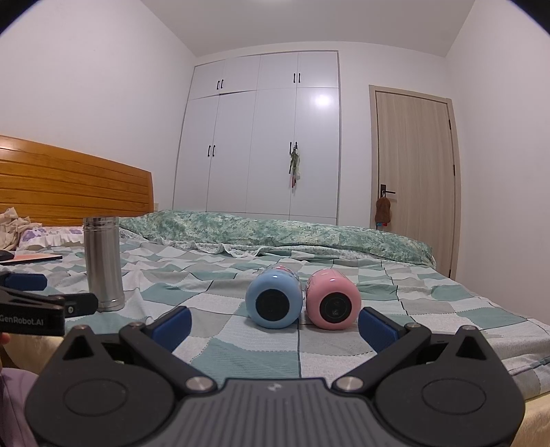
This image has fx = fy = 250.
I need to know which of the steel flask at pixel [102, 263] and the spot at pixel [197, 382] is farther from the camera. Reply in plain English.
I'd go with the steel flask at pixel [102, 263].
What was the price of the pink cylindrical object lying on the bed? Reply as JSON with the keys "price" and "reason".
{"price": null, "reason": "The price can't be told from the photo."}
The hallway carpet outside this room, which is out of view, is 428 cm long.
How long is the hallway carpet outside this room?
The hallway carpet is 428 cm long.
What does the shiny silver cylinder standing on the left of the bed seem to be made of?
Metal, probably stainless steel
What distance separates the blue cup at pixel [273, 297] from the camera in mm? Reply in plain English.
Approximately 339 mm.
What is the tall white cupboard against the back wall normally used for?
It is normally used for storing clothes and other household belongings.
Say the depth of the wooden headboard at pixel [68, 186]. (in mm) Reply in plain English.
1216 mm or so.
